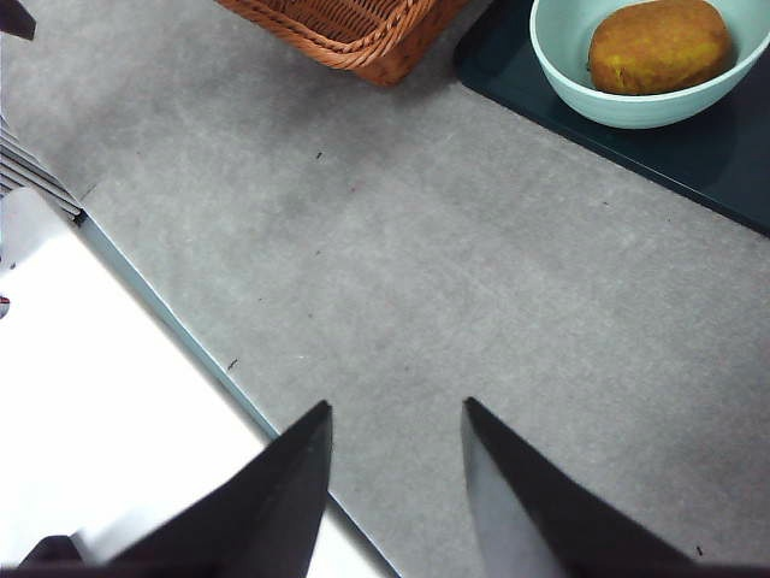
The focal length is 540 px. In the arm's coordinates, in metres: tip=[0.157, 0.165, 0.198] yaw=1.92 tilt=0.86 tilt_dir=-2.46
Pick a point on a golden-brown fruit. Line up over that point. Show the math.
Golden-brown fruit: at (655, 45)
Spot straight below the gripper: (516, 485)
Gap right in the image ≈ 0.097 m
Gap up in the image ≈ 0.207 m
Image right, in the arm's axes = (cos(yaw), sin(yaw)) = (cos(1.92), sin(1.92)) = (-0.342, 0.940)
Image up, in the arm's axes = (-sin(yaw), cos(yaw)) = (-0.940, -0.342)
Move = gap right * image right + gap up * image up = 0.097 * (-0.342, 0.940) + 0.207 * (-0.940, -0.342) = (-0.228, 0.020) m
Goal = tip + move = (0.157, 0.165) + (-0.228, 0.020) = (-0.071, 0.185) m
Distance to move = sqrt((-0.228)^2 + 0.020^2) = 0.229 m
Lined up before the move (within 0.02 m)? 0.229 >= 0.02, so no
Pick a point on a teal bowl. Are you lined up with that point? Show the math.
Teal bowl: at (626, 112)
Spot straight below the gripper: (516, 485)
Gap right in the image ≈ 0.077 m
Gap up in the image ≈ 0.170 m
Image right, in the arm's axes = (cos(yaw), sin(yaw)) = (cos(1.92), sin(1.92)) = (-0.342, 0.940)
Image up, in the arm's axes = (-sin(yaw), cos(yaw)) = (-0.940, -0.342)
Move = gap right * image right + gap up * image up = 0.077 * (-0.342, 0.940) + 0.170 * (-0.940, -0.342) = (-0.186, 0.014) m
Goal = tip + move = (0.157, 0.165) + (-0.186, 0.014) = (-0.029, 0.179) m
Distance to move = sqrt((-0.186)^2 + 0.014^2) = 0.187 m
Lined up (within 0.02 m)? 0.187 >= 0.02, so no
